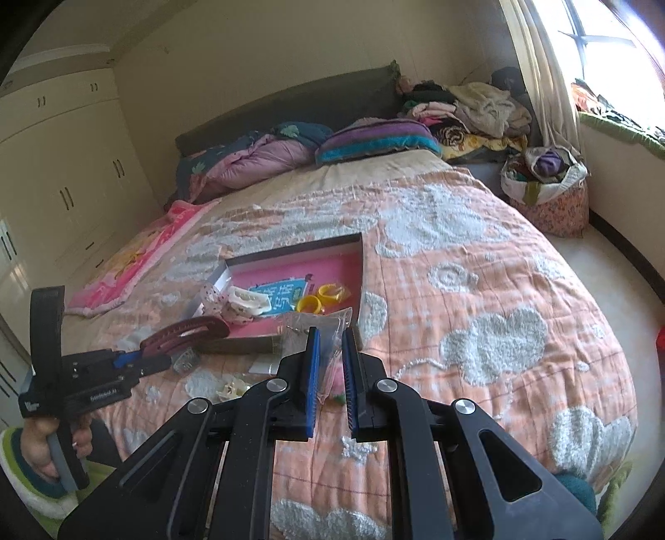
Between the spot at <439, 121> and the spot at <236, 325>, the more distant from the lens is the spot at <439, 121>.
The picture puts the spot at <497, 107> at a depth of 43 inches.
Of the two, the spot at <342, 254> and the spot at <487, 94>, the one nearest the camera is the spot at <342, 254>.
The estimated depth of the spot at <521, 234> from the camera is 15 inches.
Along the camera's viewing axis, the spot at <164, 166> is 88 inches out.
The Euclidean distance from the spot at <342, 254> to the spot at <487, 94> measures 66 inches.
